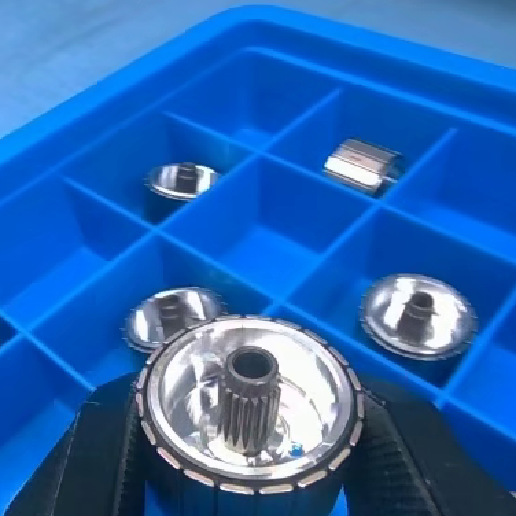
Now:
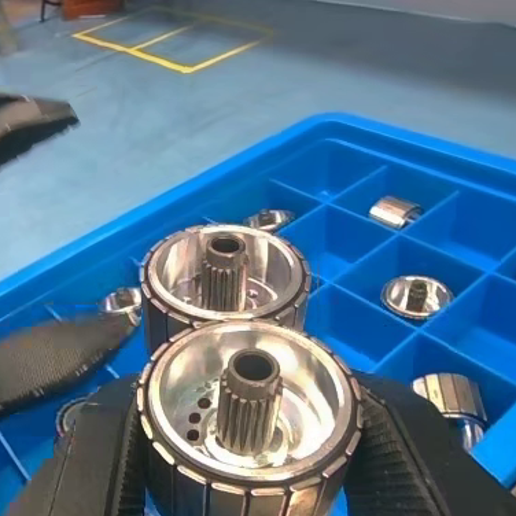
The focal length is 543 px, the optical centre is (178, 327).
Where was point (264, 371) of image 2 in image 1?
on the gripper
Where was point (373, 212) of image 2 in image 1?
[331, 165]
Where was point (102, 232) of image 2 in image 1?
out of view
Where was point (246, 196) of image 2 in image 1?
[132, 145]
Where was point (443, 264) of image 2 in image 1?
[452, 254]
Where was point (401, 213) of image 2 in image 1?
[375, 167]
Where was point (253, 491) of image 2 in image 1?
moved
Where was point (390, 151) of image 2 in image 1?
[348, 66]
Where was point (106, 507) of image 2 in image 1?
on the gripper
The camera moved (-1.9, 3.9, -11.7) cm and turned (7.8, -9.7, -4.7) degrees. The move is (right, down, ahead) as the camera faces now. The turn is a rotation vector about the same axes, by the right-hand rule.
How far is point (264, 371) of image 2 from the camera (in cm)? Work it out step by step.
Match in image 1: it moves with the camera, so can't triangulate
Depth ≈ 8.3 cm
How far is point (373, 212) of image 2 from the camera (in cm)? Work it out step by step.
Match in image 1: (331, 165)
Lens distortion: small
With the camera's turn undone = (331, 165) rotated by (-7.8, 9.7, 4.7) degrees = (440, 252)
Parallax in x = 440 − 373 = 67 px
Pixels from centre = 440 − 178 = 262 px
Depth = (focal length × move right − pixels from centre × move ahead) ÷ parallax = (543 × (-1.9) − 262 × (-11.7)) ÷ 67 = (-1031.7 − (-3065.4)) ÷ 67 = 2033.7 ÷ 67 = 30.4 cm
